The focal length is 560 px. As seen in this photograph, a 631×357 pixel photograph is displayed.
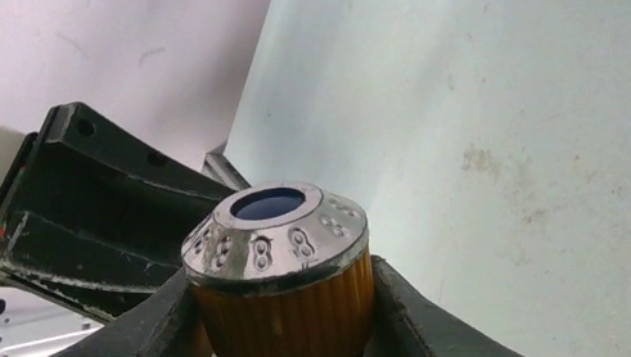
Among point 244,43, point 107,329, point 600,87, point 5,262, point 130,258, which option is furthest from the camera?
point 244,43

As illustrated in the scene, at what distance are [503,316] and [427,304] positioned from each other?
0.296m

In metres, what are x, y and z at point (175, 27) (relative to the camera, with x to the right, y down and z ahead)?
(-0.179, -0.192, 0.705)

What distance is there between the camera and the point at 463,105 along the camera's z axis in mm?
427

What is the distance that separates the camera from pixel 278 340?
10.3cm

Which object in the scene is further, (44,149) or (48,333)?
(48,333)

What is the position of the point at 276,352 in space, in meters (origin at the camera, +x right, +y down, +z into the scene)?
(-0.007, 0.033, 0.104)

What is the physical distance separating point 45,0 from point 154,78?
15.6 cm

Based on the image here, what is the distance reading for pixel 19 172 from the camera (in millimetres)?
221

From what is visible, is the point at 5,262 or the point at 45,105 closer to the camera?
the point at 5,262

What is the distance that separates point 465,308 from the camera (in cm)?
40.0

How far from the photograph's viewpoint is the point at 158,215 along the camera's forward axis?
0.835ft

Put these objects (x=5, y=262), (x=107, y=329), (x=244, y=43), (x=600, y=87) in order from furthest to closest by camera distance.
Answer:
(x=244, y=43) → (x=600, y=87) → (x=5, y=262) → (x=107, y=329)

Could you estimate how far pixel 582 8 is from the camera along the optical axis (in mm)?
357

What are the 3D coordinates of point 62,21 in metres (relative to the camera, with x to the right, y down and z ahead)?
(-0.296, -0.184, 0.638)

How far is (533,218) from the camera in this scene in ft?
1.200

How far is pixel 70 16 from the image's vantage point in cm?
63.9

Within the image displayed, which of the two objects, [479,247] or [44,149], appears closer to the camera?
[44,149]

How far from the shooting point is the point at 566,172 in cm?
35.1

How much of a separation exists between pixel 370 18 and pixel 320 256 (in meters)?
0.462

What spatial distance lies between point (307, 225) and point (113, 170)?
15.0cm

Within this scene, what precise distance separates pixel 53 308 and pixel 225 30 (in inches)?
16.35
